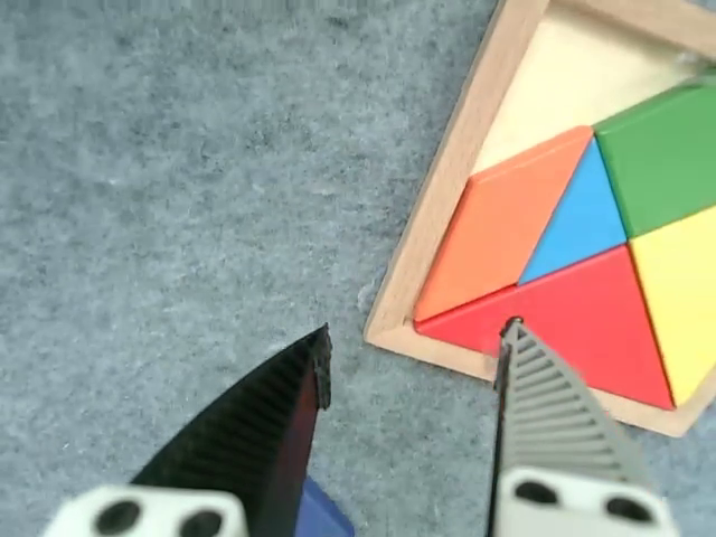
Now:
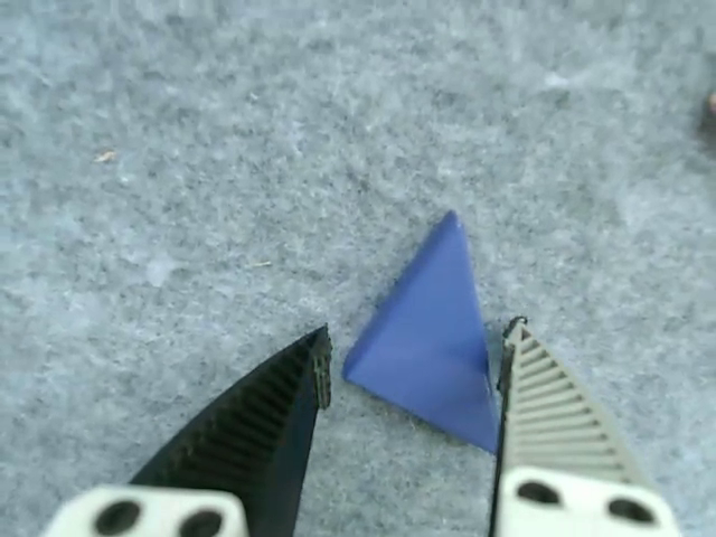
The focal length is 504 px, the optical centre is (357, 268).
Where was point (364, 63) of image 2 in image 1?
[172, 366]
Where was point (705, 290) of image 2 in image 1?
[431, 413]
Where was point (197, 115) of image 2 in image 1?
[101, 414]
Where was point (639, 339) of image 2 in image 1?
[408, 449]
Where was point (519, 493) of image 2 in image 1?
on the gripper
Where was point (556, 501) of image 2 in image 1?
on the gripper
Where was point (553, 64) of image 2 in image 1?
[270, 336]
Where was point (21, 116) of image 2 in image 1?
[18, 439]
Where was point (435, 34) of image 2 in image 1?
[201, 343]
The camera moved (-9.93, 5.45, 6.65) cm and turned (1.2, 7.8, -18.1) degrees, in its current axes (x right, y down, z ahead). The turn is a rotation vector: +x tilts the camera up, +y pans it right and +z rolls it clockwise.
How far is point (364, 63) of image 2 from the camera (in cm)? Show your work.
Same point in image 1: (172, 366)
Lens distortion: small
With the camera's turn undone = (172, 366) rotated by (-1.2, -7.8, 18.1) degrees = (65, 306)
Shift in x = 65 - 364 = -299 px
Pixels from centre = 65 - 357 = -292 px
Depth = (focal length * move right - pixels from centre * move ahead) / shift = (504 * (-9.93) - (-292) * 6.65) / (-299) = (-5004.72 - (-1941.8)) / (-299) = -3062.92 / (-299) = 10.2 cm
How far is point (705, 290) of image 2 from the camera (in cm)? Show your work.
Same point in image 1: (431, 413)
Lens distortion: small
With the camera's turn undone = (431, 413) rotated by (-1.2, -7.8, 18.1) degrees = (313, 429)
Shift in x = 313 - 705 = -392 px
Pixels from centre = 313 - 357 = -44 px
Depth = (focal length * move right - pixels from centre * move ahead) / shift = (504 * (-9.93) - (-44) * 6.65) / (-392) = (-5004.72 - (-292.6)) / (-392) = -4712.12 / (-392) = 12.0 cm
